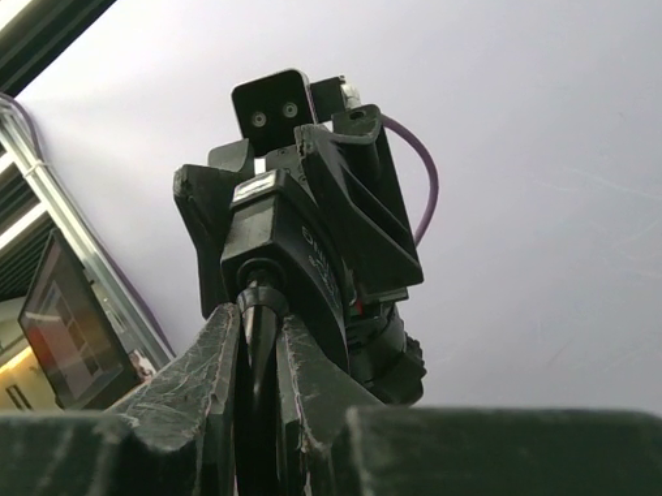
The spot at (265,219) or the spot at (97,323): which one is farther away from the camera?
The spot at (97,323).
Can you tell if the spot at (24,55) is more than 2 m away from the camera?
Yes.
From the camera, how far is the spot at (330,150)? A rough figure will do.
0.20 m.
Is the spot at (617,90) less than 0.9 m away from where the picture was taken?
Yes.
